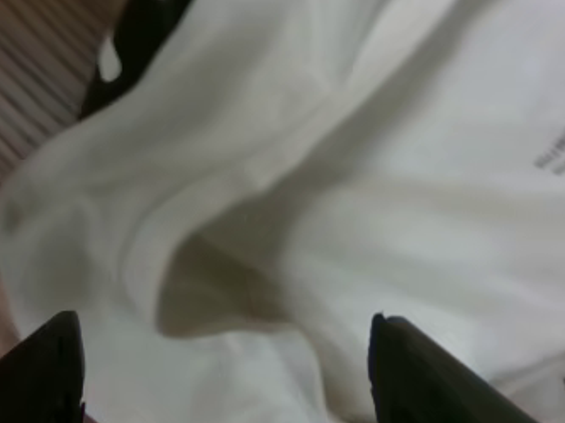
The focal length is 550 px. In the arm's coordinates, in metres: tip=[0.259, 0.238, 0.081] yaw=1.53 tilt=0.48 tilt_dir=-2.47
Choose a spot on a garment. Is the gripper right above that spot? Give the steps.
Garment: at (438, 129)
Spot straight below the gripper: (302, 258)
Gap right in the picture ≈ 0.033 m
Gap up in the picture ≈ 0.035 m
Picture right, in the arm's axes = (cos(yaw), sin(yaw)) = (cos(1.53), sin(1.53)) = (0.041, 0.999)
Picture up, in the arm's axes = (-sin(yaw), cos(yaw)) = (-0.999, 0.041)
Move = gap right · picture right + gap up · picture up = 0.033 · (0.041, 0.999) + 0.035 · (-0.999, 0.041) = (-0.034, 0.034) m
New position = tip + move = (0.259, 0.238) + (-0.034, 0.034) = (0.225, 0.272) m
Length of the move = √((-0.034)² + 0.034²) = 0.048 m
Lined up (within 0.02 m)? 0.048 ≥ 0.02, so no
